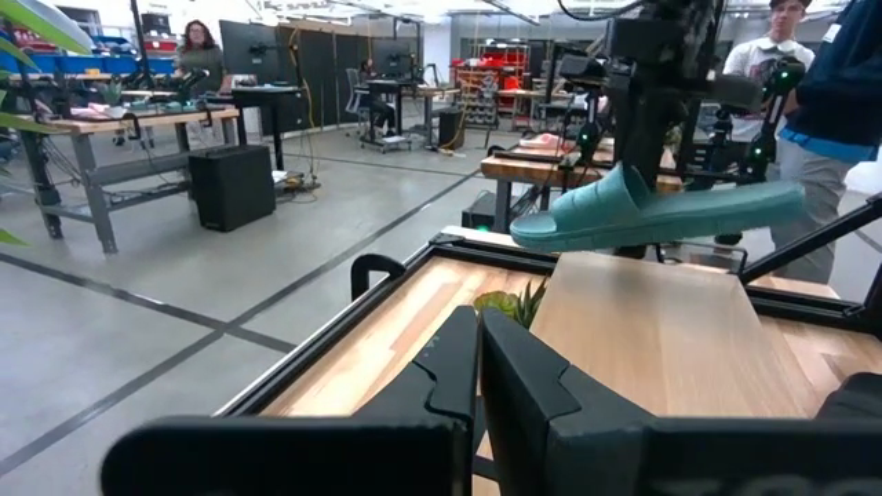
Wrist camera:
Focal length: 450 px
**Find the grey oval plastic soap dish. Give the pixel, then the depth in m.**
I don't see any grey oval plastic soap dish in this image.

**Find the slide. Give the pixel, then the depth in m.**
(662, 214), 0.417 metres

